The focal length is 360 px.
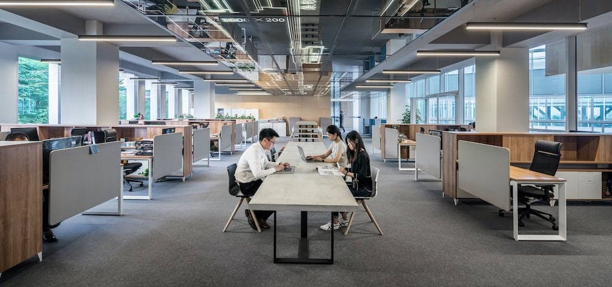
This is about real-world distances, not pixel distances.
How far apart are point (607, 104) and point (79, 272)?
10213mm

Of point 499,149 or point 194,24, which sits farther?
point 194,24

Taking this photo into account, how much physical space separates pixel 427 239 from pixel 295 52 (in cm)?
752

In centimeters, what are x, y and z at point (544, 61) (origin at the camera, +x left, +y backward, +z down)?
(-618, -923, -212)

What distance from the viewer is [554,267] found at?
3230 mm

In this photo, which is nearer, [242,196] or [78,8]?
[242,196]

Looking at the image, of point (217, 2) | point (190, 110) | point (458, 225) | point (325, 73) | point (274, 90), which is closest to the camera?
point (458, 225)

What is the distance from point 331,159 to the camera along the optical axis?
5047 millimetres

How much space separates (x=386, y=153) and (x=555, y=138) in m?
5.14

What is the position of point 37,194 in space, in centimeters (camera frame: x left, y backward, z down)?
(238, -316, 46)

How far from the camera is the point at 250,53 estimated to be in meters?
10.0

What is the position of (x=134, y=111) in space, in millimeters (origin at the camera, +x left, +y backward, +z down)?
(8830, -18312, -1659)

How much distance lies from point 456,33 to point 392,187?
4.35 meters

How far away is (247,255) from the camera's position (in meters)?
3.49

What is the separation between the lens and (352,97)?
22703 millimetres

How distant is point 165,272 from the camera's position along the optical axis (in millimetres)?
3082

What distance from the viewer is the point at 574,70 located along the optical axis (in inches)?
319

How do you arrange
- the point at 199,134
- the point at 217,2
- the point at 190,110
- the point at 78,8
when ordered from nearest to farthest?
the point at 217,2 → the point at 78,8 → the point at 199,134 → the point at 190,110

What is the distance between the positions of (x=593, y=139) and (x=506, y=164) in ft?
9.61

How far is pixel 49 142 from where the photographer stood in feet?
12.1

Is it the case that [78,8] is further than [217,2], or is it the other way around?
[78,8]

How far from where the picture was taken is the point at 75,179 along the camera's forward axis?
3.82 metres

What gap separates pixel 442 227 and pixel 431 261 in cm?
122
